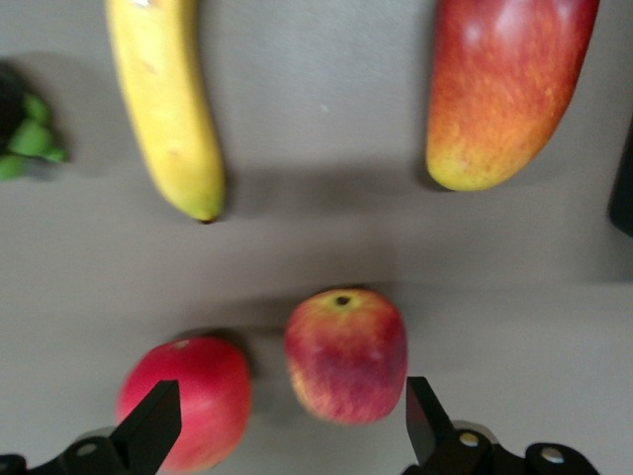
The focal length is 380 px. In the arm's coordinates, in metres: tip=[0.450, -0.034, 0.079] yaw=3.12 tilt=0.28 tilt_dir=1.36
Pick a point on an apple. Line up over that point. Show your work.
Apple: pixel (347, 354)
Spot straight below the gripper: (304, 328)
Offset right in the picture ≈ 0.023 m
Offset up in the picture ≈ -0.008 m
Picture right, in the arm's axes = (cos(yaw), sin(yaw)) = (cos(3.12), sin(3.12)) = (-1.000, 0.022)
Picture up, in the arm's axes = (-sin(yaw), cos(yaw)) = (-0.022, -1.000)
Move = offset right × picture right + offset up × picture up = 0.023 × (-1.000, 0.022) + (-0.008) × (-0.022, -1.000) = (-0.023, 0.009) m
New position = tip + move = (0.450, -0.034) + (-0.023, 0.009) = (0.427, -0.025) m
Length of the move = √((-0.023)² + 0.009²) = 0.025 m
Lined up before the move (within 0.02 m)? 0.025 ≥ 0.02, so no
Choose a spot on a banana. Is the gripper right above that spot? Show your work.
Banana: pixel (162, 99)
Spot straight below the gripper: (304, 328)
Offset right in the picture ≈ -0.064 m
Offset up in the picture ≈ 0.116 m
Picture right, in the arm's axes = (cos(yaw), sin(yaw)) = (cos(3.12), sin(3.12)) = (-1.000, 0.022)
Picture up, in the arm's axes = (-sin(yaw), cos(yaw)) = (-0.022, -1.000)
Move = offset right × picture right + offset up × picture up = -0.064 × (-1.000, 0.022) + 0.116 × (-0.022, -1.000) = (0.061, -0.117) m
New position = tip + move = (0.450, -0.034) + (0.061, -0.117) = (0.511, -0.151) m
Length of the move = √(0.061² + (-0.117)²) = 0.132 m
Lined up (within 0.02 m)? 0.132 ≥ 0.02, so no
